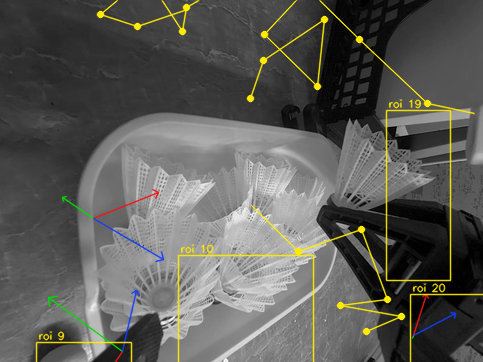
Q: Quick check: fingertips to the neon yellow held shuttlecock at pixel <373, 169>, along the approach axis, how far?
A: 7.9 cm from the fingertips.
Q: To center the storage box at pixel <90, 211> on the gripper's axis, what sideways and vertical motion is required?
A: The move is 8.6 cm left and 3.3 cm up.
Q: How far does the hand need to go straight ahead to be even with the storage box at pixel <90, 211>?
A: About 3.1 cm along the axis.
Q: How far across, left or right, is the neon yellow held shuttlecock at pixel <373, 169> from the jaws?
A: Looks like 6.8 cm right.
